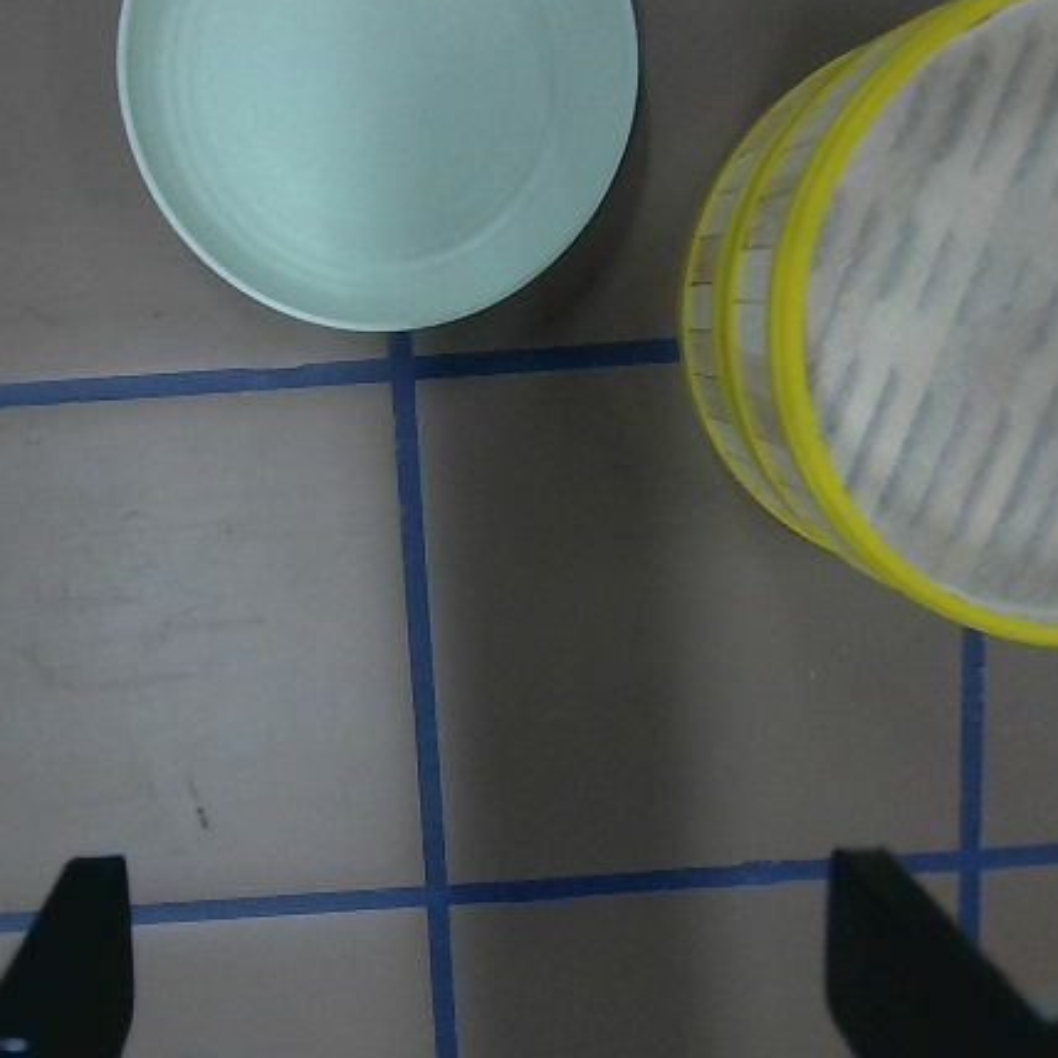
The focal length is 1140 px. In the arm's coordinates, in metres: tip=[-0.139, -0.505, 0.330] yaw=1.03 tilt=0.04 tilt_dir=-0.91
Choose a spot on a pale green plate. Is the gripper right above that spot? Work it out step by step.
Pale green plate: pixel (379, 67)
Spot straight below the gripper: (422, 493)
Error right in the picture: about -0.017 m
Error up in the picture: about 0.174 m
Picture right, in the arm's axes = (cos(yaw), sin(yaw)) = (cos(1.03), sin(1.03)) = (0.515, 0.857)
Picture up, in the arm's axes = (-sin(yaw), cos(yaw)) = (-0.857, 0.515)
Move = error right * picture right + error up * picture up = -0.017 * (0.515, 0.857) + 0.174 * (-0.857, 0.515) = (-0.158, 0.075) m
Goal = tip + move = (-0.139, -0.505) + (-0.158, 0.075) = (-0.297, -0.430) m
Length of the move = sqrt((-0.158)^2 + 0.075^2) = 0.175 m
Lined up (within 0.02 m)? 0.175 >= 0.02, so no
